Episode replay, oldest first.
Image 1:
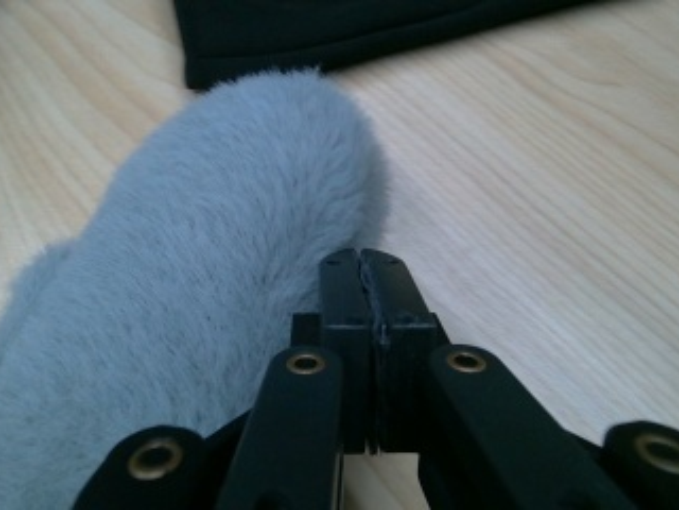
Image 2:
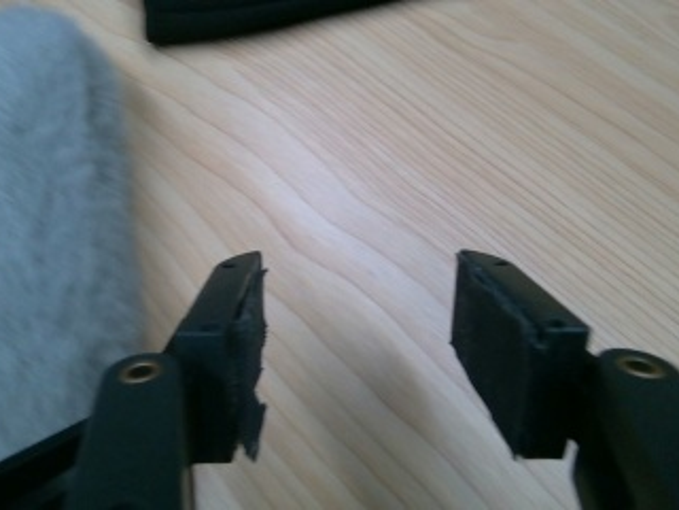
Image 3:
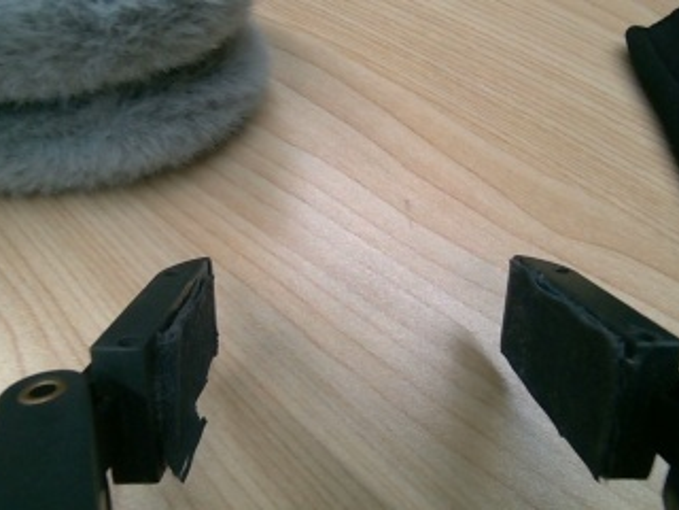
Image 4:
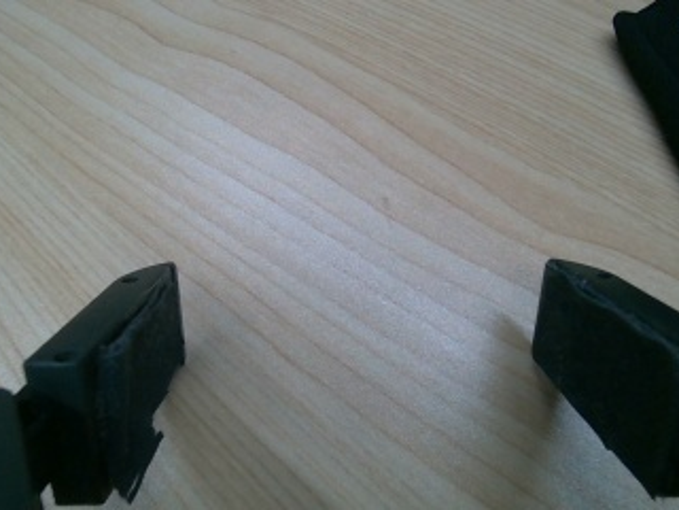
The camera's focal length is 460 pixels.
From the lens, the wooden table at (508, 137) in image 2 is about 16.6 cm away.
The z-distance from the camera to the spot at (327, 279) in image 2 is 13.9 cm.
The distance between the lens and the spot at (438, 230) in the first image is 13.8 cm.
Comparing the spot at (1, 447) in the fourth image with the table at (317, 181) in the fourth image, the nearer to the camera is the spot at (1, 447) in the fourth image.
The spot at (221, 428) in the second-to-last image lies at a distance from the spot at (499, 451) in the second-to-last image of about 6.2 cm.
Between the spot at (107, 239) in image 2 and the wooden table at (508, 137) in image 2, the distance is 13.6 cm.
